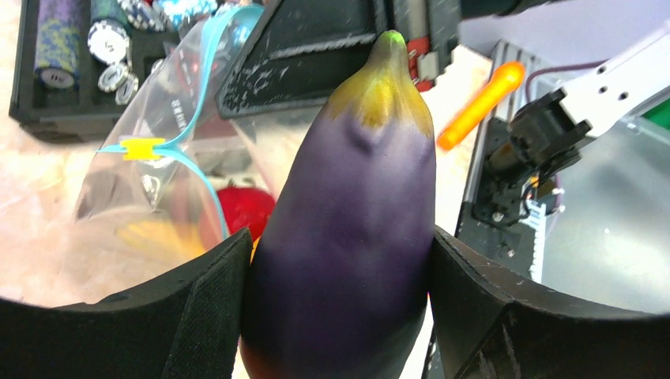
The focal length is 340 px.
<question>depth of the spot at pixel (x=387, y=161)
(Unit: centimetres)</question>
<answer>Roughly 10.9 centimetres.</answer>
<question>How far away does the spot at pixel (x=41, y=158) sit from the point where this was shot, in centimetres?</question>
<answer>Roughly 37.3 centimetres.</answer>
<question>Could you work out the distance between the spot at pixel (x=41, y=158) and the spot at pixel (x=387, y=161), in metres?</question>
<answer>Roughly 0.436 metres.</answer>
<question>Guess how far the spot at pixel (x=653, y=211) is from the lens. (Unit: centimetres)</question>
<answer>Roughly 57.7 centimetres.</answer>
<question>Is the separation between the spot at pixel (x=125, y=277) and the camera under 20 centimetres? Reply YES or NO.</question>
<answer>NO.</answer>
